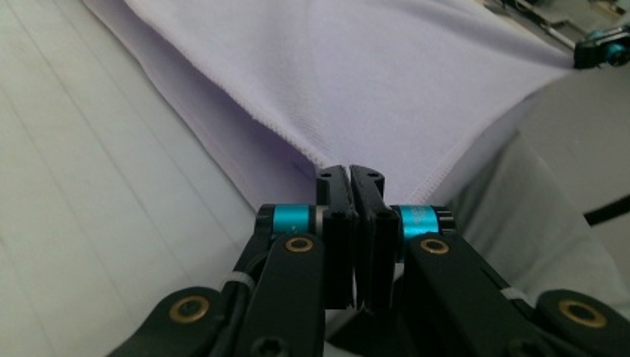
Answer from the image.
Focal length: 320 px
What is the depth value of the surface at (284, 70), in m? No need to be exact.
0.18
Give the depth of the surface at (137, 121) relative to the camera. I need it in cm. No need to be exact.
15
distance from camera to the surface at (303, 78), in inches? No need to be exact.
7
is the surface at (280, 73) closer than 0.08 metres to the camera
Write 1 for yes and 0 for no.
0
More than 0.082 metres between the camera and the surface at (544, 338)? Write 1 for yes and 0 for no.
0
